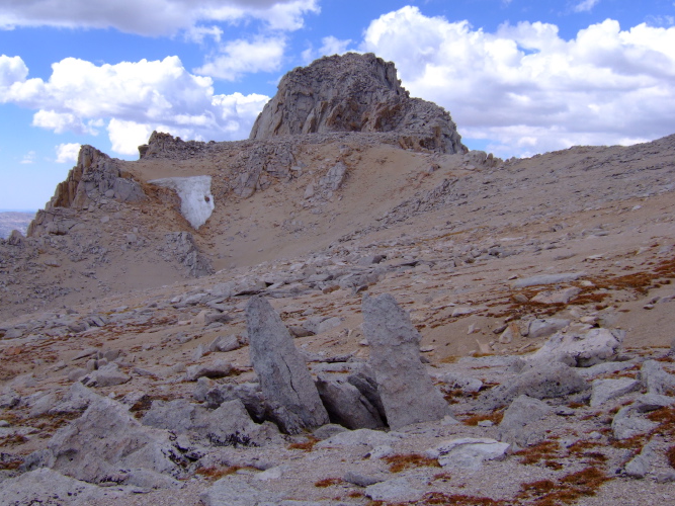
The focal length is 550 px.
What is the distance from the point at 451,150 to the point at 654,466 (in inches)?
3067

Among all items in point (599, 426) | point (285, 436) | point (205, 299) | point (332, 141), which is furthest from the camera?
point (332, 141)

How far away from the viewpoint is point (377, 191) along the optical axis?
52063 millimetres

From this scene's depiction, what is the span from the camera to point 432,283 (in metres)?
20.4

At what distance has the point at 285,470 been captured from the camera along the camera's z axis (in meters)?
6.89

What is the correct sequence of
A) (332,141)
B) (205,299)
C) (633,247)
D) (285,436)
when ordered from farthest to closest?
(332,141), (205,299), (633,247), (285,436)

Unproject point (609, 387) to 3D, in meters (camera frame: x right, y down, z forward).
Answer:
(3.99, 1.97, 8.20)

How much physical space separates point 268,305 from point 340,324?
6793mm

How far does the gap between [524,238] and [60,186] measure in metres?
40.5

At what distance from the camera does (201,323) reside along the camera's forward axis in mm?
20383

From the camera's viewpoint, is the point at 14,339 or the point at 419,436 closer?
the point at 419,436

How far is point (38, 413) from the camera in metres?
11.1

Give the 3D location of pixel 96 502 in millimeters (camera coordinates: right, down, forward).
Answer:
(-2662, 2756, 6014)

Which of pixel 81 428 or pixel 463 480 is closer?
pixel 463 480

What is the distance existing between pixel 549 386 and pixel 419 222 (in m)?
32.4

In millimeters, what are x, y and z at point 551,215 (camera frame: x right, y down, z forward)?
(12535, -2232, 32737)

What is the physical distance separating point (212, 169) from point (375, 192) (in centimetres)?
1879

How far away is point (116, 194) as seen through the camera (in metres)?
48.5

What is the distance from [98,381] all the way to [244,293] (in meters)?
11.6

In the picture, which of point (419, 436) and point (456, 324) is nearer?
point (419, 436)

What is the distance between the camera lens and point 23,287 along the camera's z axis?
3726 centimetres

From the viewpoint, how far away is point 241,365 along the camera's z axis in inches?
545

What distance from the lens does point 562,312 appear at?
14196mm
